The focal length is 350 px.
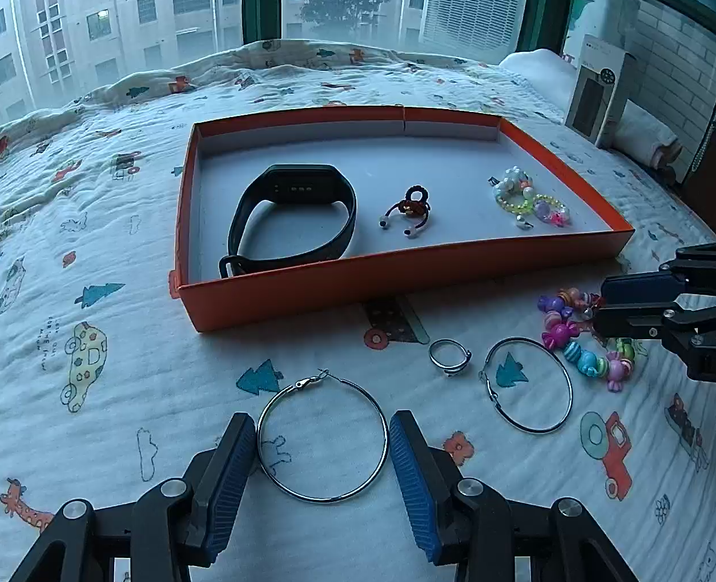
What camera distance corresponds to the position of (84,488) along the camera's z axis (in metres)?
0.09

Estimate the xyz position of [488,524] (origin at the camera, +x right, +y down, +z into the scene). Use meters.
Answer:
(0.031, 0.050, 0.061)

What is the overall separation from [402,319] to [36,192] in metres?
0.35

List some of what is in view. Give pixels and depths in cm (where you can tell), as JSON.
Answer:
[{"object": "printed quilt", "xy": [95, 417], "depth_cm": 11.0}, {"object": "small red charm", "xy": [411, 208], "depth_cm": 21.2}, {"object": "small silver ring", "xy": [449, 357]}, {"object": "black wristband", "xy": [292, 220], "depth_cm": 20.4}]

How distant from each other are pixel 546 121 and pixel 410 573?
0.58 m

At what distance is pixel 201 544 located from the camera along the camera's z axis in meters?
0.05

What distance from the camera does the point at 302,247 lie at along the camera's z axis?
18.8 cm

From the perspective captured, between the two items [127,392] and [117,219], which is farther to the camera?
[117,219]

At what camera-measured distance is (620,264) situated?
0.22 metres

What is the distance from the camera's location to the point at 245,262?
5.79 inches

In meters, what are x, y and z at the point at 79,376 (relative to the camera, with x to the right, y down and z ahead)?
(-0.129, 0.036, 0.122)

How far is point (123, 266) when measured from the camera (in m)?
0.17

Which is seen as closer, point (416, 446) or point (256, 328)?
point (416, 446)

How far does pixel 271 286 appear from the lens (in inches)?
5.40

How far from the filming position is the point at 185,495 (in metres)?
0.07

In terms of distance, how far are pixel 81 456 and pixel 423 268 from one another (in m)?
0.17

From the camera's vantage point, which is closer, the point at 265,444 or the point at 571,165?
the point at 265,444

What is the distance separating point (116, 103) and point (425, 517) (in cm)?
53.9
